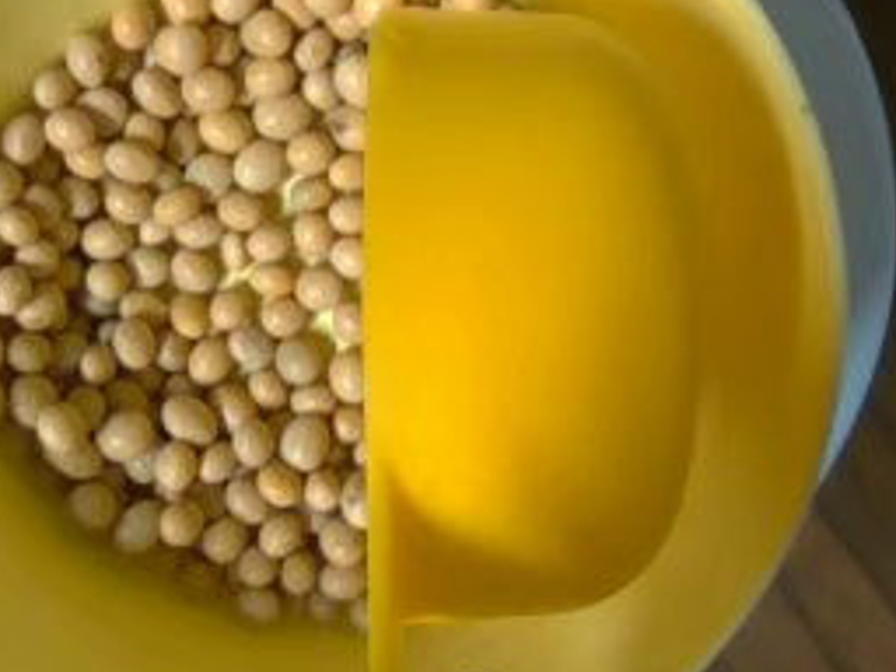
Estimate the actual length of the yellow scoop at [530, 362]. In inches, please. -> 2.1 inches
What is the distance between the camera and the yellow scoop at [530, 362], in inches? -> 3.6 inches
